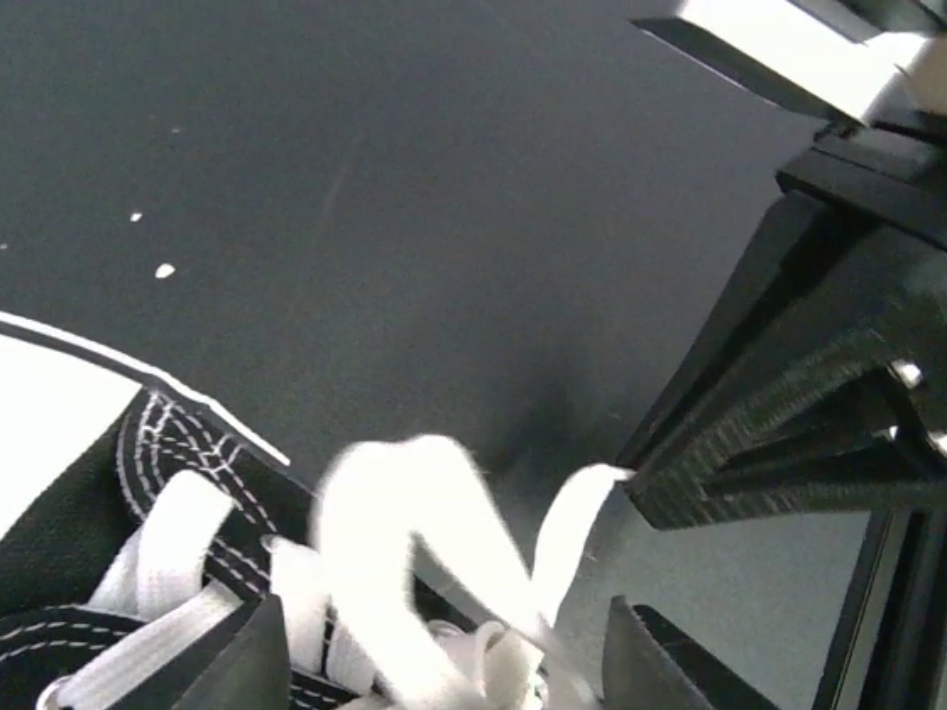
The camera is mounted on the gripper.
Measured at the fingertips, my distance to the shoe @ column 104, row 617 is 5.4 cm.
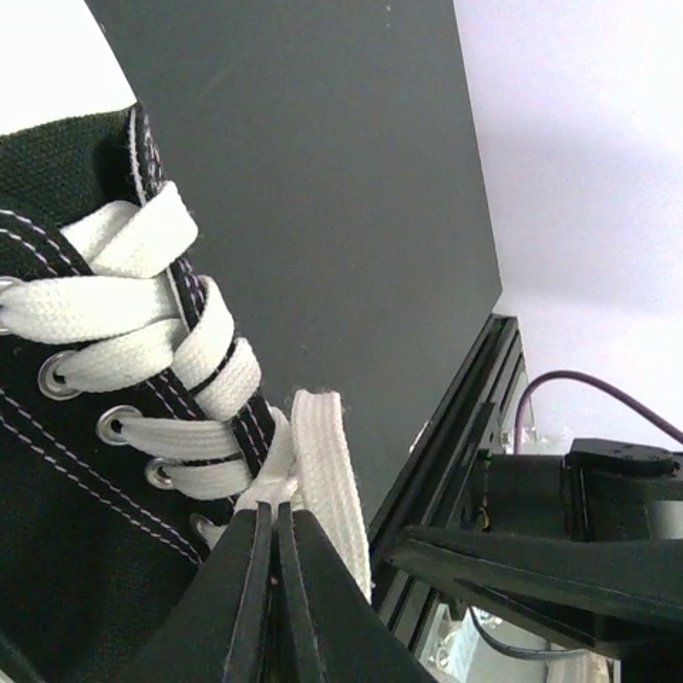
Measured at the fingertips, my distance to the black sneaker @ column 22, row 340 is 5.3 cm.
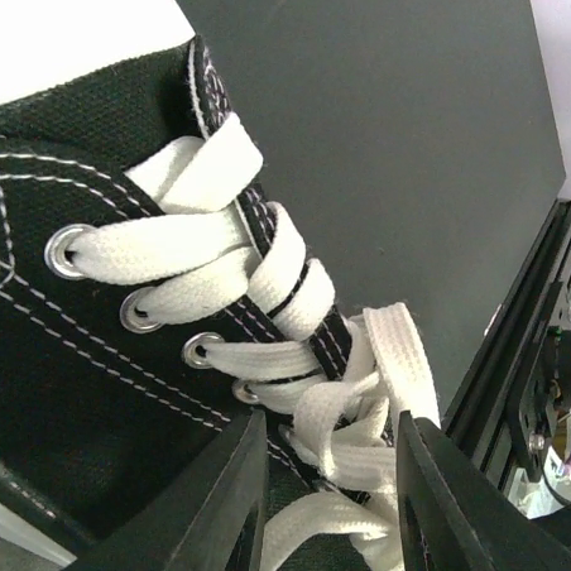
Measured at the fingertips, my distance to the shoe @ column 123, row 298 is 4.7 cm.
